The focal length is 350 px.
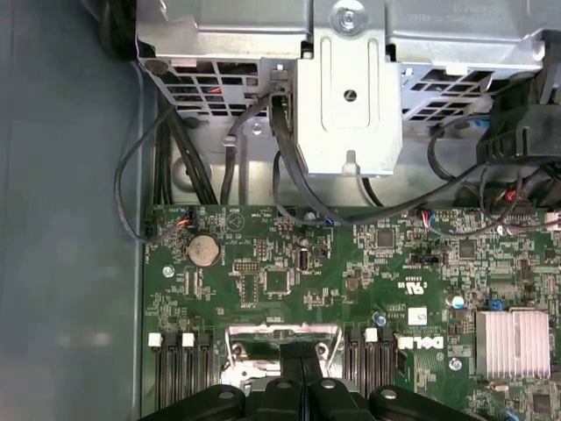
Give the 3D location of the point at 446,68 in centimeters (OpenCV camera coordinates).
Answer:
(8.1, -7.0, 16.7)

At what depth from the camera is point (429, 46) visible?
163mm

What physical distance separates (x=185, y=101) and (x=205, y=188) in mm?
60

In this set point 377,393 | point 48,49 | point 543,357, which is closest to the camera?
point 377,393

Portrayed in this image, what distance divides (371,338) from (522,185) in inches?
5.70

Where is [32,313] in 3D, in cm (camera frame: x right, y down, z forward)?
(-8.8, 3.6, 12.4)

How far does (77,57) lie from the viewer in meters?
0.152

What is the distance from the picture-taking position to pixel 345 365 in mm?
230

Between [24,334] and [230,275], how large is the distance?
126 mm

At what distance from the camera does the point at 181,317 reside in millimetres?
230

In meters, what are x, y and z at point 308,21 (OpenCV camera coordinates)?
(0.014, -0.089, 0.159)

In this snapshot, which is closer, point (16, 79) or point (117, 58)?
point (16, 79)

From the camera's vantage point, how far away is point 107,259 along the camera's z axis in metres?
0.183

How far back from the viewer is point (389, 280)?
237 millimetres

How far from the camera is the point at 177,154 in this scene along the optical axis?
25.0 cm

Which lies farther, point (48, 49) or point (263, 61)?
point (263, 61)

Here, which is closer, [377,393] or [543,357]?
[377,393]

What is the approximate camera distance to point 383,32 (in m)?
0.160

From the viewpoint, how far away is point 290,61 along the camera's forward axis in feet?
0.534

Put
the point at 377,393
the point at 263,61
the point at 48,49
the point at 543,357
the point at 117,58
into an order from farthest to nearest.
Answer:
the point at 543,357 → the point at 117,58 → the point at 263,61 → the point at 48,49 → the point at 377,393

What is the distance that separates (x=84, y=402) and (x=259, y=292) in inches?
4.40

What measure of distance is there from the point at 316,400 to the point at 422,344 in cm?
16.6

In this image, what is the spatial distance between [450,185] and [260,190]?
0.415ft
